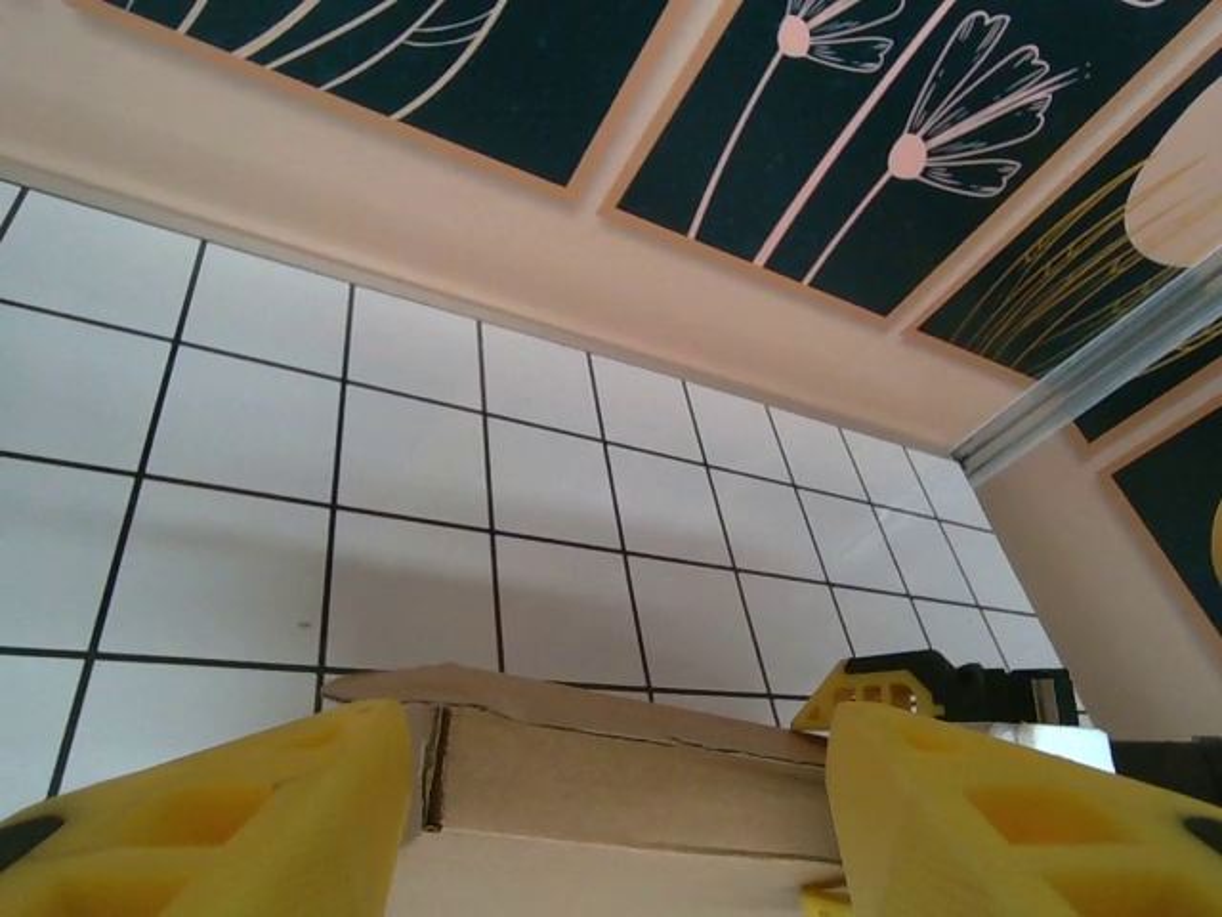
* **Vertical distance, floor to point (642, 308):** 0.033m
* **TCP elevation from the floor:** 0.303m
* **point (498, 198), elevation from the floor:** 0.084m
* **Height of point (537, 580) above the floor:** 0.000m
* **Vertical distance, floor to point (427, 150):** 0.099m
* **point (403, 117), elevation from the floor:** 0.115m
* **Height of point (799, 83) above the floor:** 0.252m
